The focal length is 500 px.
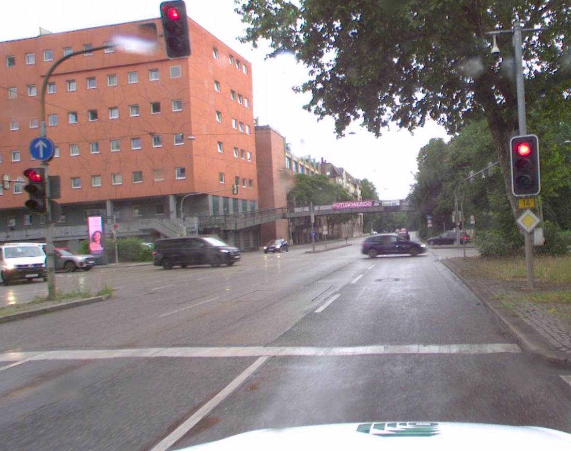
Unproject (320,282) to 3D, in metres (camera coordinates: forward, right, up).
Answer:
(16.39, 1.27, -1.82)

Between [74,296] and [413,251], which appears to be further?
[413,251]

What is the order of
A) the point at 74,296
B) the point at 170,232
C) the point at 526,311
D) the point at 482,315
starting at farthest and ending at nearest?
1. the point at 170,232
2. the point at 74,296
3. the point at 482,315
4. the point at 526,311

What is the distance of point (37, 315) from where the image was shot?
12.4 metres

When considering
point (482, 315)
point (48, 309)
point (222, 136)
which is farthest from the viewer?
point (222, 136)

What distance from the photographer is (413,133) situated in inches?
1135

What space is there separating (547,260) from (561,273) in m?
5.31

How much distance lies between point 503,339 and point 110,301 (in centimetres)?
1087

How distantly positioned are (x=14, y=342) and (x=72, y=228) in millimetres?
61908

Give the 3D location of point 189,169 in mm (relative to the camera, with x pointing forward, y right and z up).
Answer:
(61797, -10286, 6392)

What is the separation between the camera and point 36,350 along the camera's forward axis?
801 centimetres

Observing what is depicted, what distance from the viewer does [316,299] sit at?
11.9 m

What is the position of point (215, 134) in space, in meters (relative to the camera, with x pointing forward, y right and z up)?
(66.94, -8.07, 11.33)

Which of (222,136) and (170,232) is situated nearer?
(170,232)

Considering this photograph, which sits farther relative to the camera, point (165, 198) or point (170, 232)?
point (165, 198)

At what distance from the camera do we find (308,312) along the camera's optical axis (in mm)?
9944

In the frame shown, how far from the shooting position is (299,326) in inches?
330

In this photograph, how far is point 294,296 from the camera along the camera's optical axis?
1274 centimetres

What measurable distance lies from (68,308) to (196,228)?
48.5 meters

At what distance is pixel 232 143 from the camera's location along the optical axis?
2800 inches

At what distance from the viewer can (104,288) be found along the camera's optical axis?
15438 mm

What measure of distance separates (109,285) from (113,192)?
5221 centimetres

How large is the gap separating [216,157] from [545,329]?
204 ft
